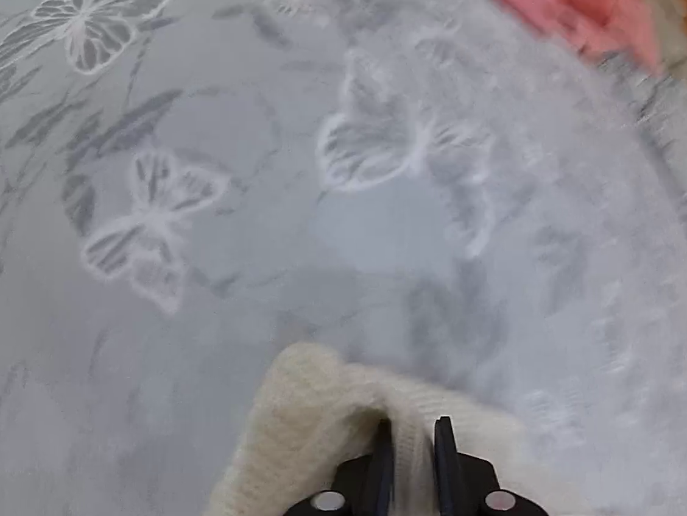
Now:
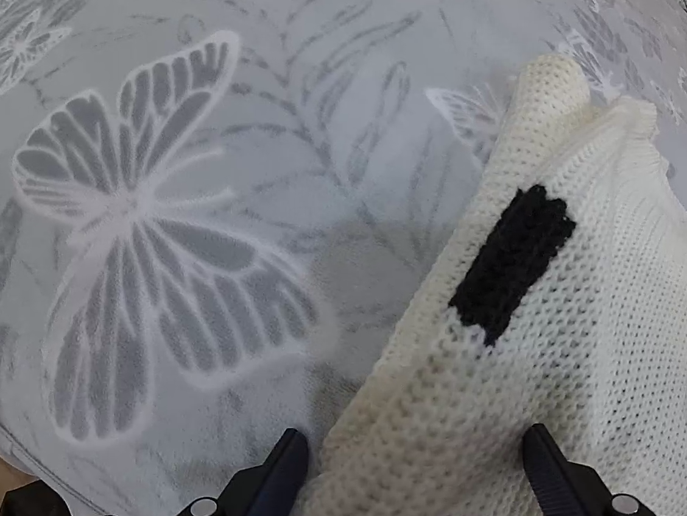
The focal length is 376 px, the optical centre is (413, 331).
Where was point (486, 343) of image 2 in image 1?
out of view
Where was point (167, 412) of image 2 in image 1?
out of view
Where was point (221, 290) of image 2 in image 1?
out of view
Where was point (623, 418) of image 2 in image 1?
out of view
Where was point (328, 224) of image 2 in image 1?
out of view
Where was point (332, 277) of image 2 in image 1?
out of view
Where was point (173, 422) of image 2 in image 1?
out of view
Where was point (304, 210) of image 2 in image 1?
out of view
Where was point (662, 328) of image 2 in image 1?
out of view
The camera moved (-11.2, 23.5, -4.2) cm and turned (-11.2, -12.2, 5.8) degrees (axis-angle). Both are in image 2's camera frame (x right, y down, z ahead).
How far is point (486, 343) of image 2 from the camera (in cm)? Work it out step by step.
Same point in image 1: out of view, so can't triangulate
Depth ≈ 9.6 cm
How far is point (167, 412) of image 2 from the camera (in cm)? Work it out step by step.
Same point in image 1: out of view, so can't triangulate
Depth ≈ 9.4 cm
